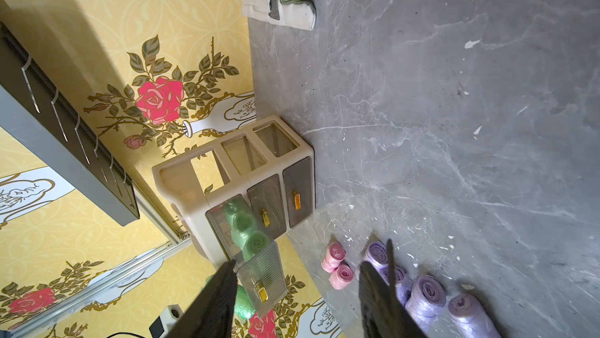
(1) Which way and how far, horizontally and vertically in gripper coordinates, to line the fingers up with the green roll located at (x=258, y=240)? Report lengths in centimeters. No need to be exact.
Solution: It's 5cm to the left and 19cm down in the gripper's frame.
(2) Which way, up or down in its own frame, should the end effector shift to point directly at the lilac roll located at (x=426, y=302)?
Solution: You'd move down.
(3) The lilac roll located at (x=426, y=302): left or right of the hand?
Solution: Hmm, right.
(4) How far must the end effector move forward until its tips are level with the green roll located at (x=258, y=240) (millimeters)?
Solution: Roughly 186mm.
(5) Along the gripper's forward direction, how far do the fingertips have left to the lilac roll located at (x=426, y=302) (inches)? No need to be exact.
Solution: Estimated 4in.
